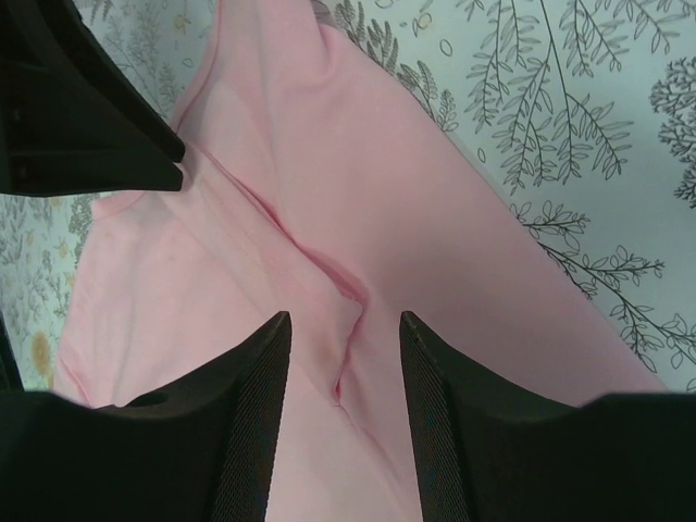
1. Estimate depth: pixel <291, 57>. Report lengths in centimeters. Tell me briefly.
It's 20.9 cm away.
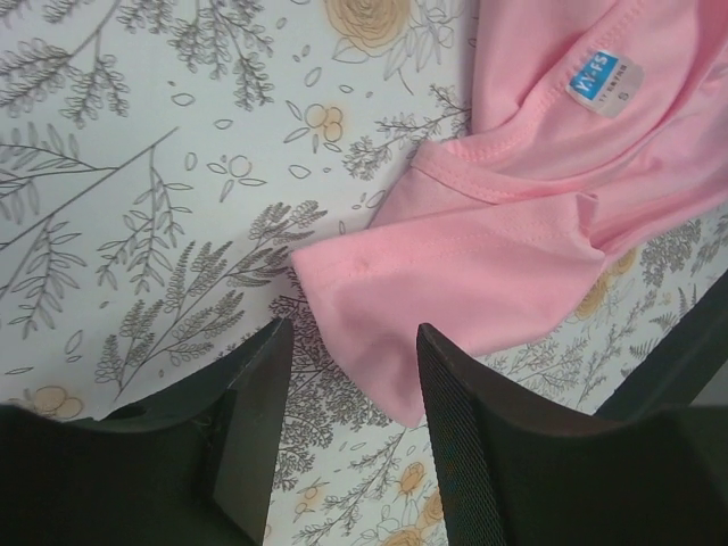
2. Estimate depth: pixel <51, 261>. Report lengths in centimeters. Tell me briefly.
It's 14.5 cm away.
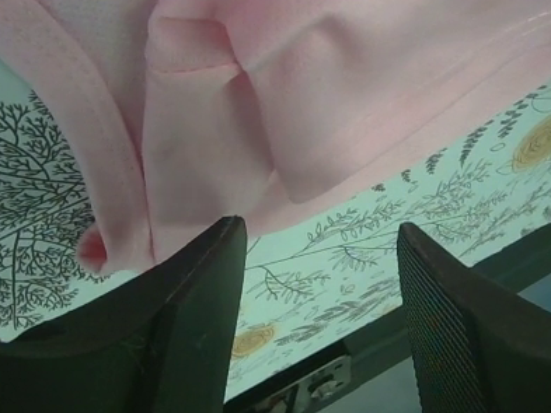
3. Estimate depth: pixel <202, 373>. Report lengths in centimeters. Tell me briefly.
It's 10.7 cm away.
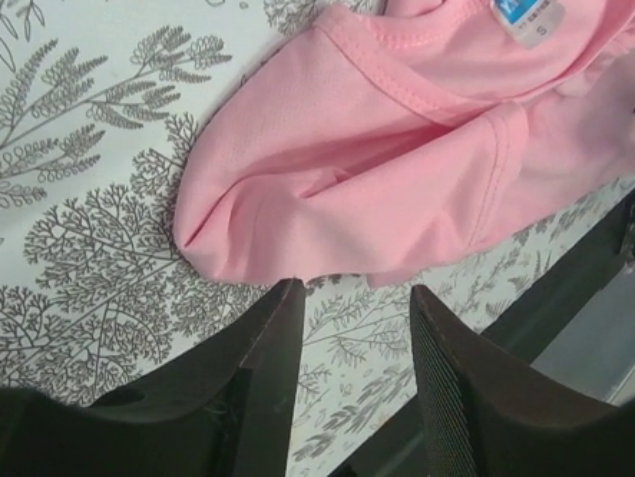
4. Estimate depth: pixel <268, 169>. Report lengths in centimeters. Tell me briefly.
It's 21.2 cm away.
